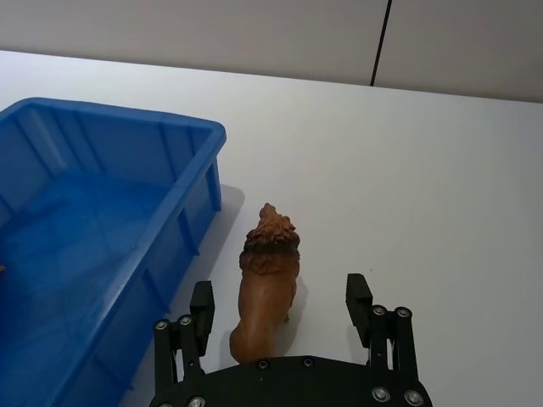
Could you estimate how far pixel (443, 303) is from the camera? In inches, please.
~8.6 in
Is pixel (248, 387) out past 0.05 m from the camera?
Yes
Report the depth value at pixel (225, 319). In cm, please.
~21.4 cm
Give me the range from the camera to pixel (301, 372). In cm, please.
~10.8 cm
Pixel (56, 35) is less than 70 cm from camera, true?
Yes
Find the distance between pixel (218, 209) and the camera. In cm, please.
~27.7 cm
